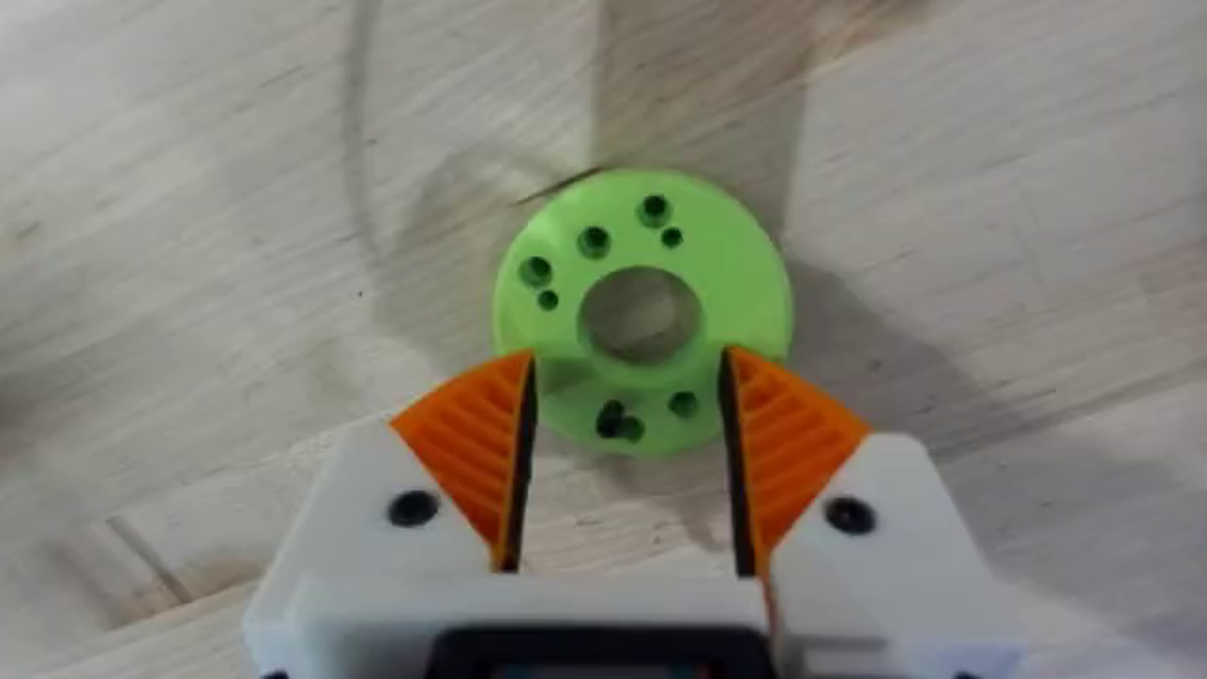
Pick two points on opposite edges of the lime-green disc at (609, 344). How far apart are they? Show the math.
Real size ≈ 9.1 cm
Edge pixels: (544, 423), (732, 199)
Size in pixels = √((732 − 544)² + (423 − 199)²) = 292 px
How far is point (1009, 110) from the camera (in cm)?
19.2
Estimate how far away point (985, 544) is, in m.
0.245
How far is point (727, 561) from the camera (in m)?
0.255
